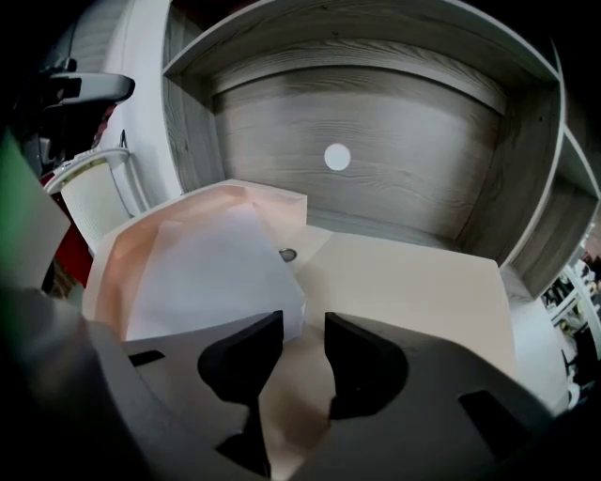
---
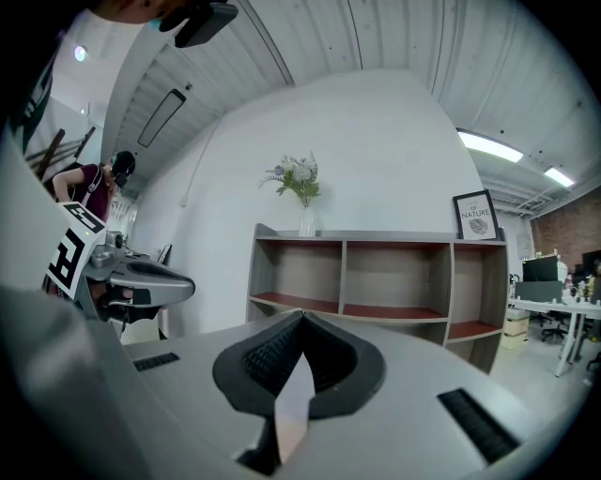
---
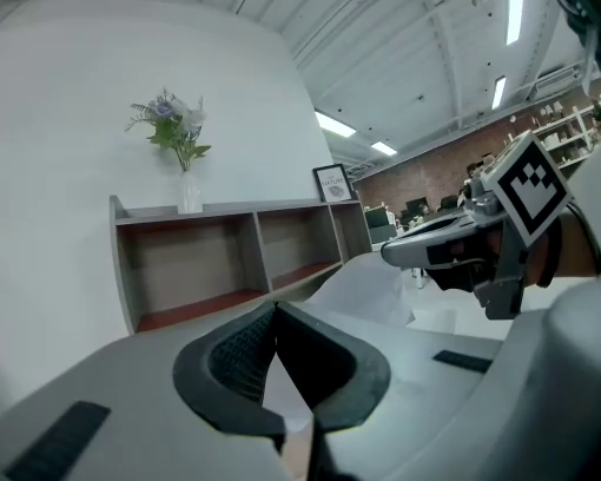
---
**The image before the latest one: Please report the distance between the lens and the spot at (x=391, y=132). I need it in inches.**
14.8 inches

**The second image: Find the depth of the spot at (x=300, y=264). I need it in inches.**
16.7 inches

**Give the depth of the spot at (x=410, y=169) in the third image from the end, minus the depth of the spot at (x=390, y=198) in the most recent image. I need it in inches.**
-105.4 inches

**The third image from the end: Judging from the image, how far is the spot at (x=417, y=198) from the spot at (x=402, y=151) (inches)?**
3.4 inches

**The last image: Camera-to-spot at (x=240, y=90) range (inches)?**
17.0 inches

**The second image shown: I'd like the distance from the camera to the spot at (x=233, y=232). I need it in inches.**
21.4 inches

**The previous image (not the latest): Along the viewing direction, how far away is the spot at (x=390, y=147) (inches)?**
14.7 inches

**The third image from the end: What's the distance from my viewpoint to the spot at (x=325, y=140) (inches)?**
8.4 inches

